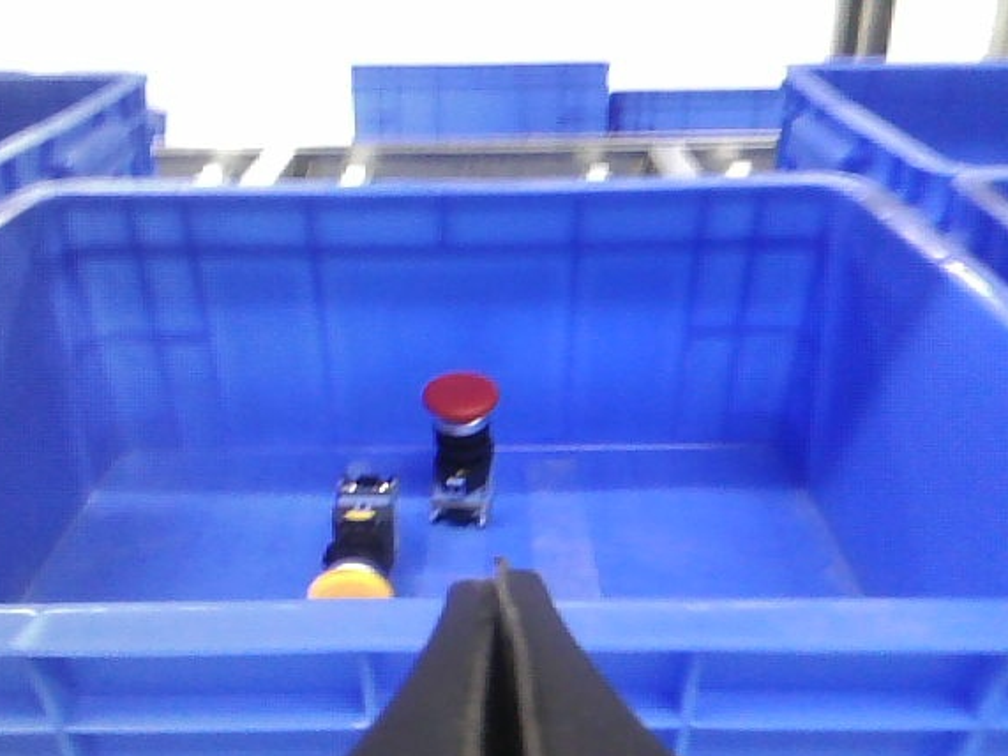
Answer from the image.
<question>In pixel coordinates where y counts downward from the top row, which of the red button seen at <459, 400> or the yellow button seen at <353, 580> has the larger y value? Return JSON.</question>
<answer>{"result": "the yellow button"}</answer>
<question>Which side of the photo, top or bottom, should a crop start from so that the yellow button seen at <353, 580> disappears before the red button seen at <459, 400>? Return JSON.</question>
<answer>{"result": "bottom"}</answer>
